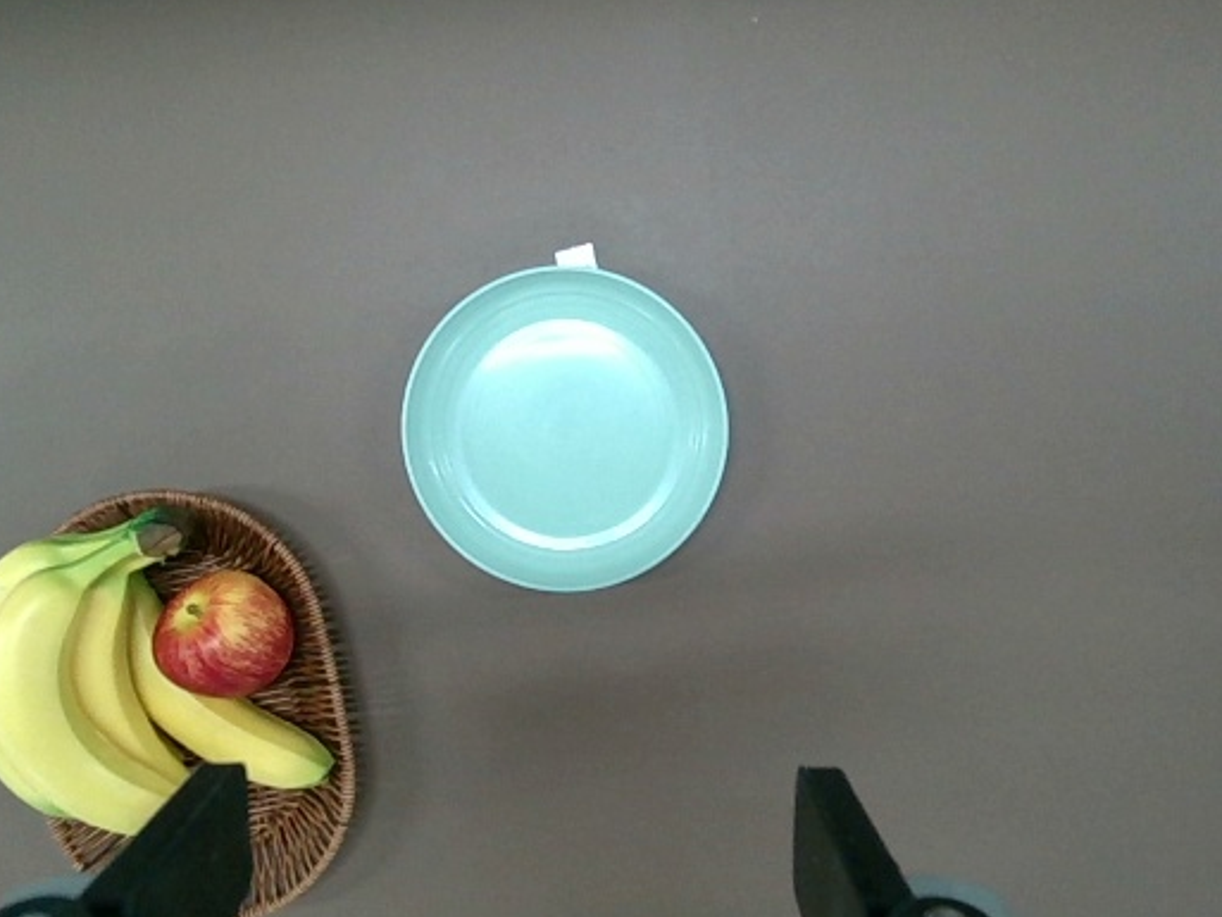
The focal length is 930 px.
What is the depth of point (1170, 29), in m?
0.553
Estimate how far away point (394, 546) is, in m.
0.593
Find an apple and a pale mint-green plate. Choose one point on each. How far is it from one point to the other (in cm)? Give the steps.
Apple: pixel (225, 634), depth ≈ 53.1 cm
Pale mint-green plate: pixel (563, 408), depth ≈ 57.7 cm
Gap in the image plane ≈ 23.5 cm
Depth gap = 57.7 − 53.1 = 4.6 cm
Distance = √(gap in the image plane² + depth gap²) = √(23.5² + 4.6²) = 23.9 cm
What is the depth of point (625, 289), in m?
0.556
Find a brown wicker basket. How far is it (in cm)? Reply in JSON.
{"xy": [298, 830], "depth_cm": 59.1}
